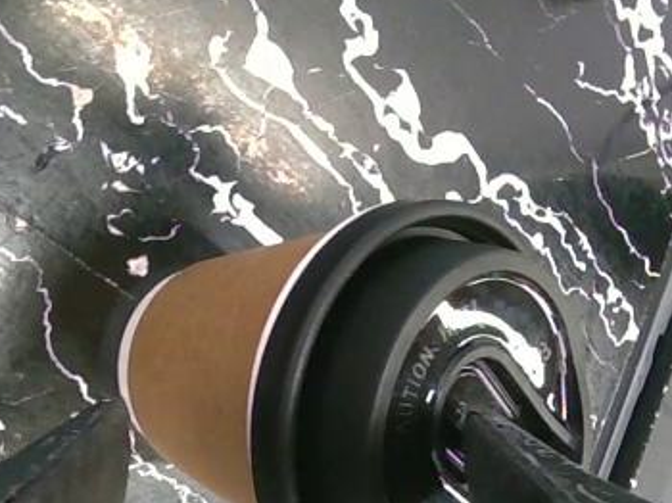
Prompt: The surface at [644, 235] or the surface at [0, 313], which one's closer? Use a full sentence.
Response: Of the two, the surface at [0, 313] and the surface at [644, 235], the one nearest the camera is the surface at [0, 313].

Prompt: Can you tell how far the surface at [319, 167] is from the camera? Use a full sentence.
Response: The camera's distance to the surface at [319, 167] comes out to 26.3 cm.

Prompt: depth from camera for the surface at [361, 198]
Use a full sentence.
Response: The surface at [361, 198] is at a depth of 27.5 cm.

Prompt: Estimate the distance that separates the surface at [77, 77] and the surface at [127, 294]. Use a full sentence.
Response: The direct distance between the surface at [77, 77] and the surface at [127, 294] works out to 6.1 cm.

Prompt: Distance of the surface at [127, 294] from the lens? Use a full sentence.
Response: The surface at [127, 294] has a depth from the camera of 21.6 cm.

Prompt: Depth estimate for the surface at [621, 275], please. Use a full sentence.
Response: The surface at [621, 275] has a depth from the camera of 39.0 cm.

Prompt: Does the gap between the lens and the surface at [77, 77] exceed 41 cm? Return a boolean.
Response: False

